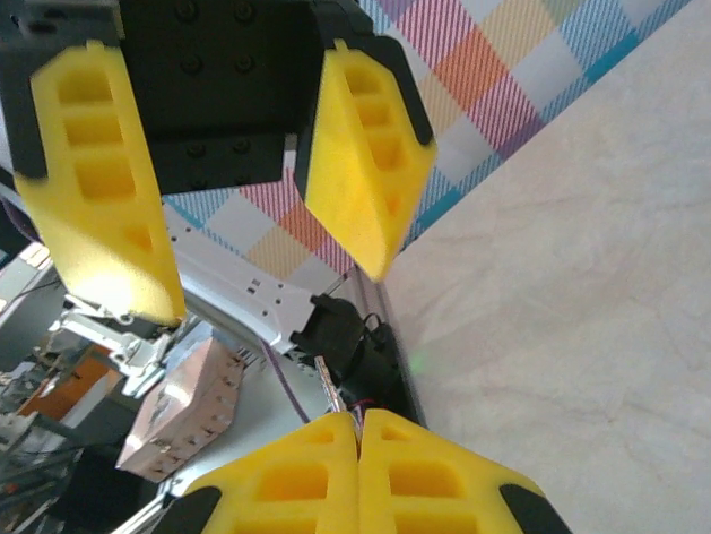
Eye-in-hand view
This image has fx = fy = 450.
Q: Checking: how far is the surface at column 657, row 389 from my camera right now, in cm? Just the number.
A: 32.9
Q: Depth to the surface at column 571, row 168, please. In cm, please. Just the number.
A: 55.7
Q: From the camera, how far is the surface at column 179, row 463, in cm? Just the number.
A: 81.4
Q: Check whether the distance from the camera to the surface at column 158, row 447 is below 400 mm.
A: No.
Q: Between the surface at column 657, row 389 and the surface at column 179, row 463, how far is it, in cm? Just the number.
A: 78.4
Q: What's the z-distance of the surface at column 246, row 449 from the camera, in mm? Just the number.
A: 693
